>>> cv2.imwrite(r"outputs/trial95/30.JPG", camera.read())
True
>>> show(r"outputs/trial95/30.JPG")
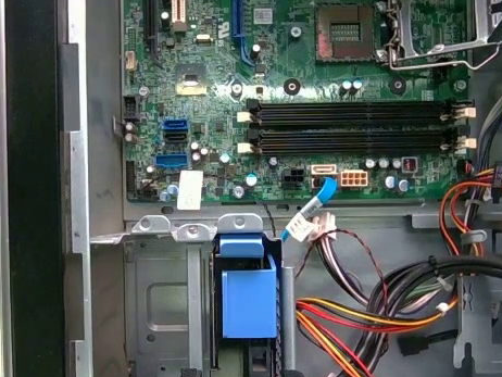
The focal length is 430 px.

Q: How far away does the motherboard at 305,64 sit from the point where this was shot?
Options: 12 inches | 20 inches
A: 12 inches
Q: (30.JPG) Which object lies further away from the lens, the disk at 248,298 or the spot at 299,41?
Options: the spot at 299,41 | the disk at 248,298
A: the spot at 299,41
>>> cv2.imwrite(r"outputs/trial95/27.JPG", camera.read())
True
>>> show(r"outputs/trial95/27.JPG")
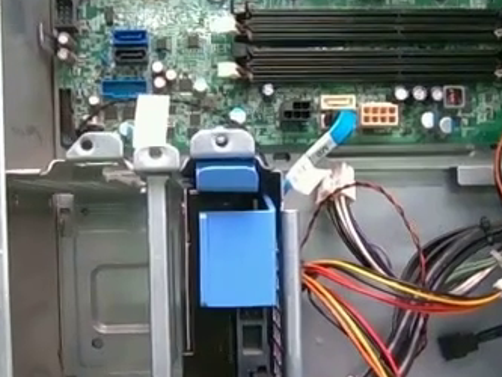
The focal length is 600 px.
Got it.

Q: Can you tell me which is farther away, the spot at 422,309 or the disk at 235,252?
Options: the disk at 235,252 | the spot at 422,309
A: the spot at 422,309
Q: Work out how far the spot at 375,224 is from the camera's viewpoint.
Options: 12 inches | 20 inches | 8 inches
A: 12 inches
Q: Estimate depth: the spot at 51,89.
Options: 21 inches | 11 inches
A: 11 inches
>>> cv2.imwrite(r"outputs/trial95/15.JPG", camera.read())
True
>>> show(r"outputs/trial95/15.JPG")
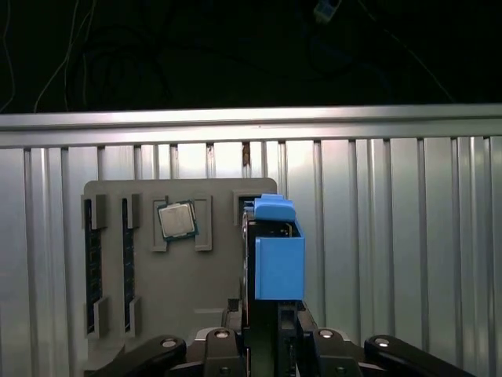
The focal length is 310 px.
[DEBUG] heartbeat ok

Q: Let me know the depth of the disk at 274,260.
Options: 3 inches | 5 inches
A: 5 inches
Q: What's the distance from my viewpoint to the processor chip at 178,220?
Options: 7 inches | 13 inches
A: 13 inches
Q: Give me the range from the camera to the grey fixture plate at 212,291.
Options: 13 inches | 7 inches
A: 13 inches
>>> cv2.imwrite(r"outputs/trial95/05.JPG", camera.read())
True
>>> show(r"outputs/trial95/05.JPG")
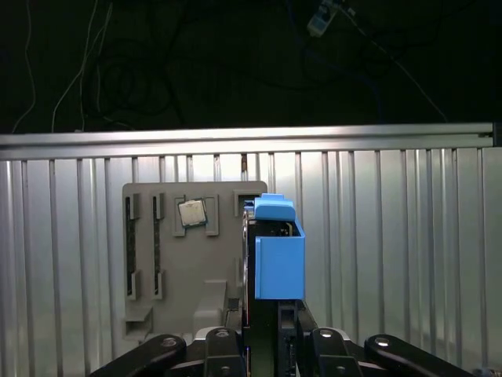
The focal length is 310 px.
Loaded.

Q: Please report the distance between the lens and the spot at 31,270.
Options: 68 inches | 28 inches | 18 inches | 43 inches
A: 18 inches
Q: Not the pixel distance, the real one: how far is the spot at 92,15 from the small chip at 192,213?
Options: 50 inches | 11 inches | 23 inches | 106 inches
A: 50 inches
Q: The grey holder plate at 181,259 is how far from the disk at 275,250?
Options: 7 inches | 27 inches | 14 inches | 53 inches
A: 14 inches
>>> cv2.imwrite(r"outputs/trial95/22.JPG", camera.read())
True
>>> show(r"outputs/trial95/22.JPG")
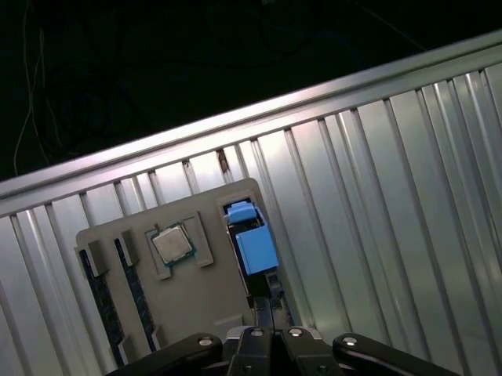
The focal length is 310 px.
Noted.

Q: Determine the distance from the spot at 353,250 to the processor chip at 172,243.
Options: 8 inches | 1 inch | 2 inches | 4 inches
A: 8 inches
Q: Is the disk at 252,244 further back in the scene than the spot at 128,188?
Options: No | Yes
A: No
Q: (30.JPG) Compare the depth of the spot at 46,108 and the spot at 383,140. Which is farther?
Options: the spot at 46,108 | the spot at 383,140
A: the spot at 383,140
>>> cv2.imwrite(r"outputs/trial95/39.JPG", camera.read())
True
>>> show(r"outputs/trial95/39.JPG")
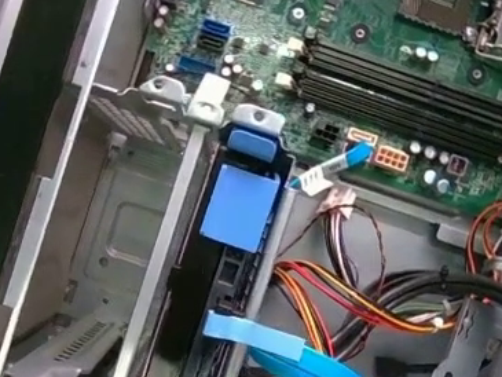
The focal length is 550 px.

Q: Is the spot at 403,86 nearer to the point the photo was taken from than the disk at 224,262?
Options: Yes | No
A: No
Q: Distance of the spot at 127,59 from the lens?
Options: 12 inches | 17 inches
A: 12 inches
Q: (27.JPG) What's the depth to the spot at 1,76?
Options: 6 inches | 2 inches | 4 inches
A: 6 inches
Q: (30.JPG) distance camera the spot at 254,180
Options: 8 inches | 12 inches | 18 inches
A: 12 inches
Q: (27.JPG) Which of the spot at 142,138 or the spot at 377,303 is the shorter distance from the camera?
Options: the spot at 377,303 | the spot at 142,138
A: the spot at 142,138
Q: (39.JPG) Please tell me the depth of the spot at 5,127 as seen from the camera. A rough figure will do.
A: 7 inches
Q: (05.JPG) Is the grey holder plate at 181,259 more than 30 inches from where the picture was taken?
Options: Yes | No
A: No
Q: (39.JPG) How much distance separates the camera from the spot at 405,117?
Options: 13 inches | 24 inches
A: 13 inches
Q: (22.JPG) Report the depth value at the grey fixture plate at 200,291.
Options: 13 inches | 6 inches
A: 13 inches
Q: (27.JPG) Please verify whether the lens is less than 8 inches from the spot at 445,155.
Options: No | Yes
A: No
